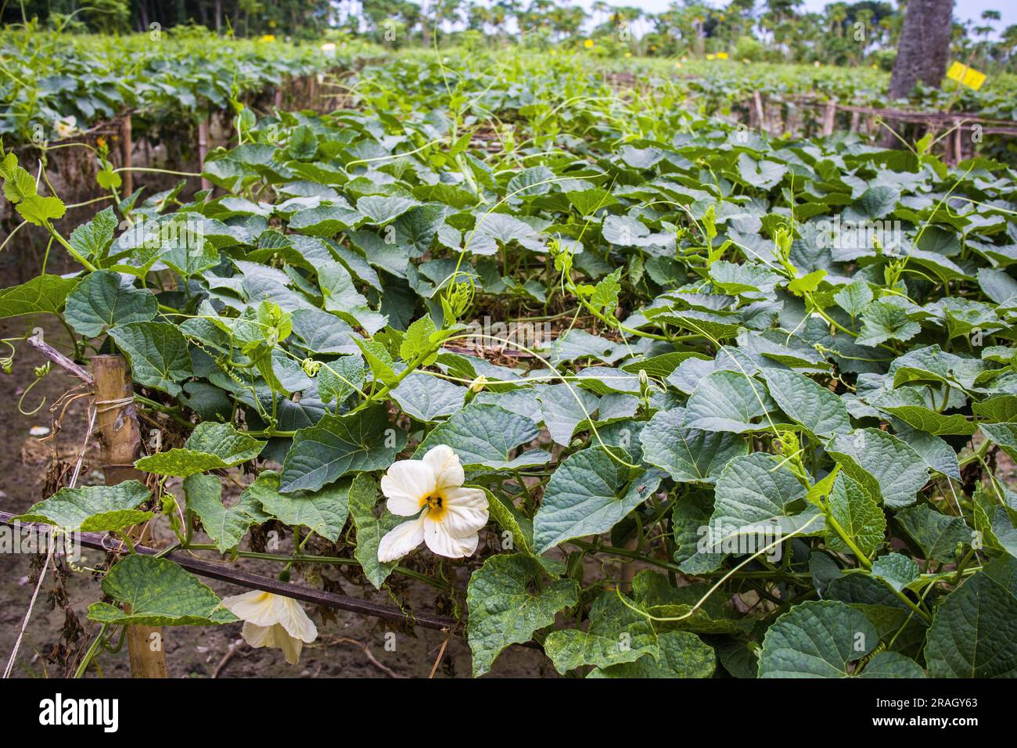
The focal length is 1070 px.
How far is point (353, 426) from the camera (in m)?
1.274
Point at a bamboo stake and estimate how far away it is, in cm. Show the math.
Position in the image: (119, 471)
Endpoints: (107, 355), (149, 676)
Apparent span = √((149 − 107)² + (676 − 355)²) = 324 px
Real span ≈ 40.8 cm
Depth = focal length × real span ÷ apparent span = 1070 × 40.8 ÷ 324 = 134.7 cm
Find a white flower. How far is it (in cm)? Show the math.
Position in the image: (436, 505)
Endpoints: (428, 450), (438, 555)
Apparent span = √((438 − 428)² + (555 − 450)²) = 105 px
Real span ≈ 11.8 cm
Depth = focal length × real span ÷ apparent span = 1070 × 11.8 ÷ 105 = 120.2 cm
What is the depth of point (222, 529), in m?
1.186
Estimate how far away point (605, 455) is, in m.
1.188
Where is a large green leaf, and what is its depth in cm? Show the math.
Position in the image: (158, 595)
Endpoints: (102, 587), (236, 616)
Apparent span = √((236 − 102)² + (616 − 587)²) = 137 px
Real span ≈ 15.1 cm
Depth = focal length × real span ÷ apparent span = 1070 × 15.1 ÷ 137 = 117.9 cm
